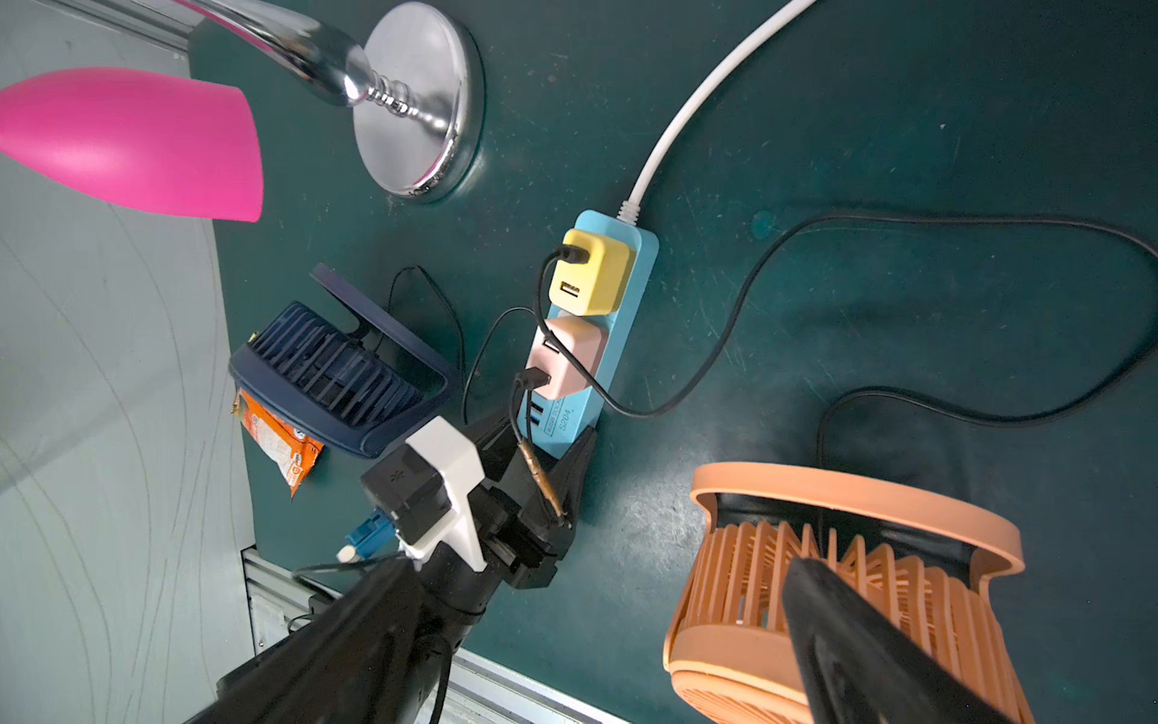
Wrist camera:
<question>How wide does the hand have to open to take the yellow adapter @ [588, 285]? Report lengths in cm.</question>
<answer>about 4.6 cm</answer>
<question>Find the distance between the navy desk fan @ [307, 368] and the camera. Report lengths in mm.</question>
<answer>about 304 mm</answer>
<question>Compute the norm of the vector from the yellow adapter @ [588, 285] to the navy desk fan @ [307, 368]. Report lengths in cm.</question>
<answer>about 22.6 cm</answer>
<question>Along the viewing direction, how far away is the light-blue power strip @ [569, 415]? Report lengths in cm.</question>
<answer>about 28.7 cm</answer>
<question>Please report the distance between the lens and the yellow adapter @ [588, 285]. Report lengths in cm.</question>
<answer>about 23.4 cm</answer>
